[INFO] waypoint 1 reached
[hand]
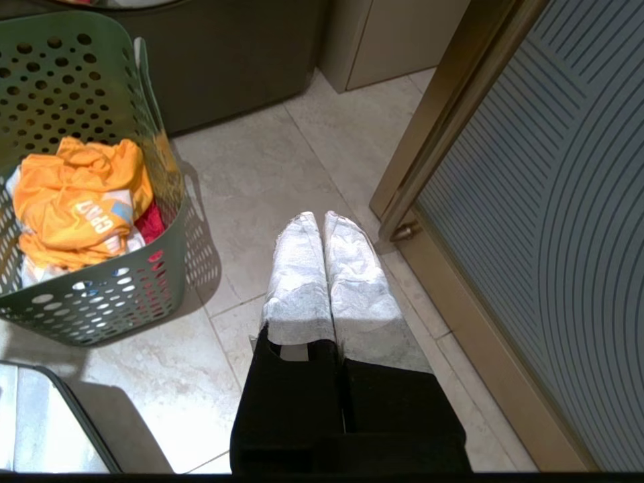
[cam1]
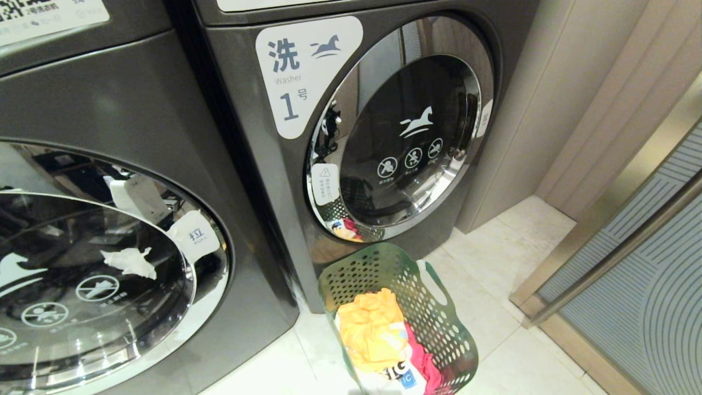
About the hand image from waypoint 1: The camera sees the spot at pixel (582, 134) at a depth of 46 centimetres.
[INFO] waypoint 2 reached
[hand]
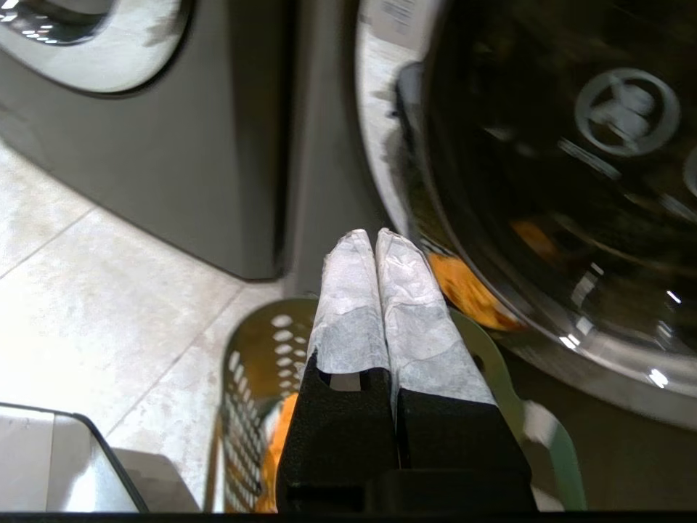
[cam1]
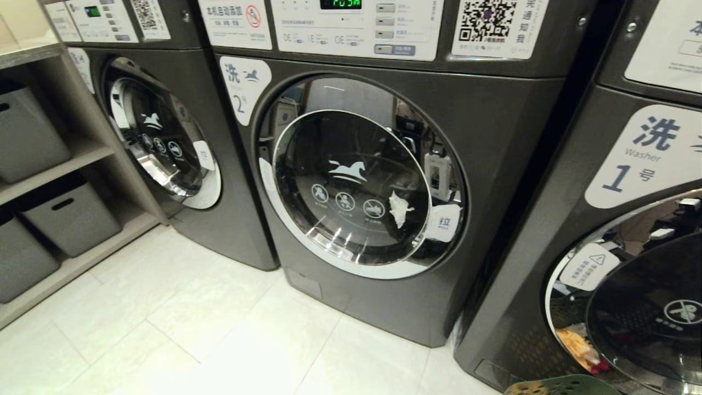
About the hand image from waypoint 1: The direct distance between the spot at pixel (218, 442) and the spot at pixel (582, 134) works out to 60 centimetres.
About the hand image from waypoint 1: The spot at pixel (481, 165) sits 60 centimetres from the camera.
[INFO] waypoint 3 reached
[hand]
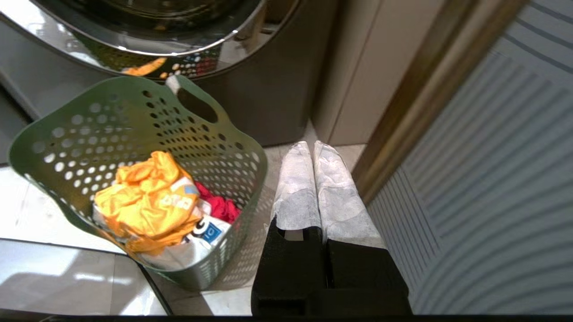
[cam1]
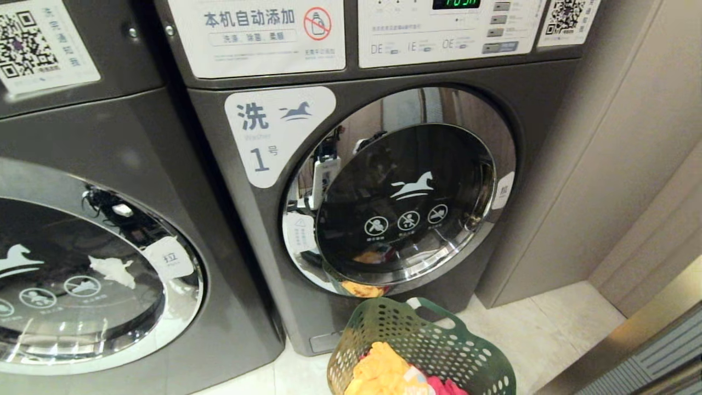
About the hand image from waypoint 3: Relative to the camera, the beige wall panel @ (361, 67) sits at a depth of 67 centimetres.
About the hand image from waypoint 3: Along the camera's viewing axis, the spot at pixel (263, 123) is 80 centimetres out.
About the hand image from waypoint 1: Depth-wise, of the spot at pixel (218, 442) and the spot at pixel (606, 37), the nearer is the spot at pixel (606, 37).
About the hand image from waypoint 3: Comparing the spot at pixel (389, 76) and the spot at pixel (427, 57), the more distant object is the spot at pixel (389, 76).
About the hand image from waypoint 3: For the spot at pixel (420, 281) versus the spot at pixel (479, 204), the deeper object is the spot at pixel (420, 281).
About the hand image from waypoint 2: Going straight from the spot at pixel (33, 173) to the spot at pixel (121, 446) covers 61 centimetres.
